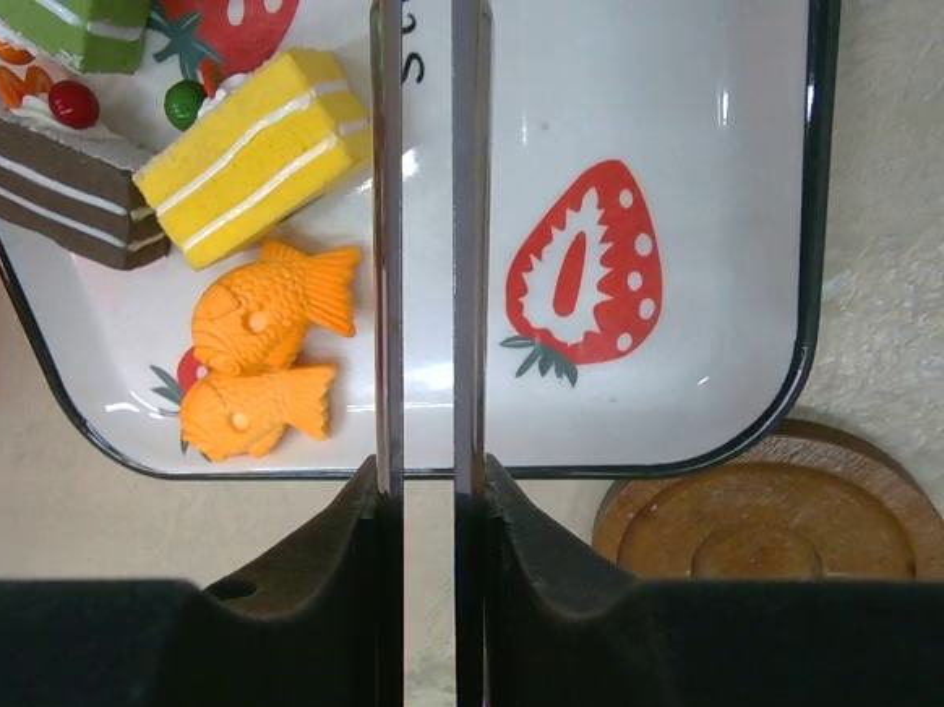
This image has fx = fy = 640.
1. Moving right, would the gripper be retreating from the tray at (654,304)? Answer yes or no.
No.
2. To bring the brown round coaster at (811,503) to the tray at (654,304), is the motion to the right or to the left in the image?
Left.
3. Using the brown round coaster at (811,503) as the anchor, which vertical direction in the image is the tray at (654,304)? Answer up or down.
Up.
